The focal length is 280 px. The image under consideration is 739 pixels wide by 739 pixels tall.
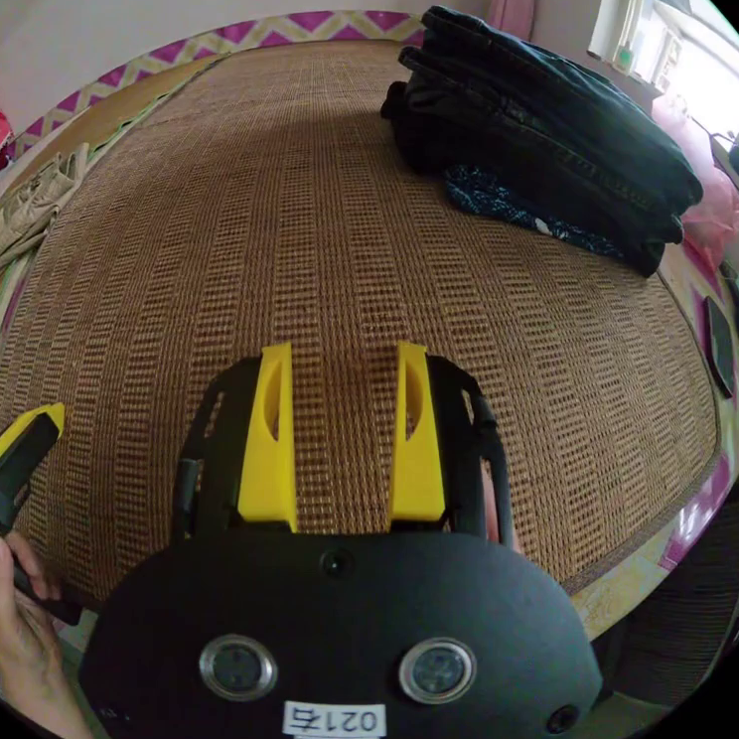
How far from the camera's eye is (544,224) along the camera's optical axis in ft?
0.96

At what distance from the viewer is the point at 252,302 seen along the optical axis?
0.790ft

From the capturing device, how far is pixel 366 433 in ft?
0.68

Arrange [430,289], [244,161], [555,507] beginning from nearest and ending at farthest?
[555,507], [430,289], [244,161]

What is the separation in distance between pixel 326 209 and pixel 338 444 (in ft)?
0.84

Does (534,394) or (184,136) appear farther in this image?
(184,136)

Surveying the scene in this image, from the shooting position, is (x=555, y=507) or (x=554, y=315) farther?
(x=554, y=315)

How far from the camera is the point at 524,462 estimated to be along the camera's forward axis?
0.671ft

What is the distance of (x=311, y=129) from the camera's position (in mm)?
368

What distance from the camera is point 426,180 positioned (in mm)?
321

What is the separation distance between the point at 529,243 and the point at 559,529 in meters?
0.30

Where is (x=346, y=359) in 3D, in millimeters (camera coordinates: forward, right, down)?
(228, -19, -8)

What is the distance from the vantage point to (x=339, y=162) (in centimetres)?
32.7

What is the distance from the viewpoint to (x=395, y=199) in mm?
302

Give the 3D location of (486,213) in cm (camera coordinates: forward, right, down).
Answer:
(29.6, 14.5, -18.6)

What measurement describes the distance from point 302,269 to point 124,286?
0.21m

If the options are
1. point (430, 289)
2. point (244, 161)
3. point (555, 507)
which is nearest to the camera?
point (555, 507)

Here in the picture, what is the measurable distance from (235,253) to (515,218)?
330mm

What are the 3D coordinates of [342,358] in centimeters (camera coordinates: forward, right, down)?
(22.8, -2.2, -0.9)

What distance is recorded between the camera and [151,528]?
16.2 centimetres

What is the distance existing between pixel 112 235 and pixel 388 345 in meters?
0.41

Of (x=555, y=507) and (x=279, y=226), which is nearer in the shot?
(x=555, y=507)

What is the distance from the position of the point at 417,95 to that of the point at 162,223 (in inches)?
14.12
